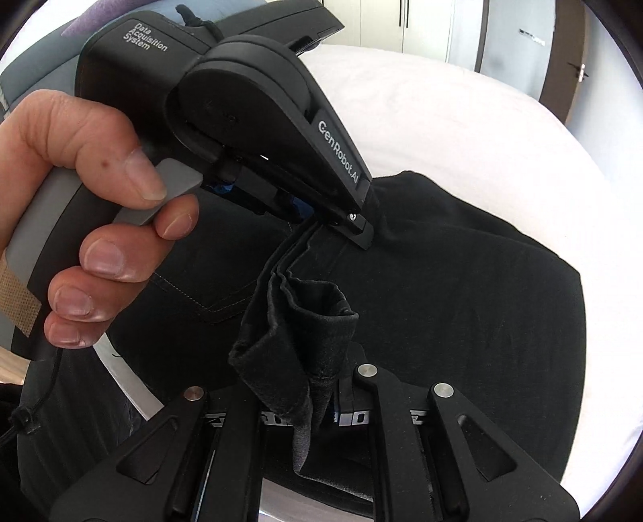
Where in the image can you see the pants?
Answer: <462, 301>
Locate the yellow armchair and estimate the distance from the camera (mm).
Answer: Yellow armchair not found
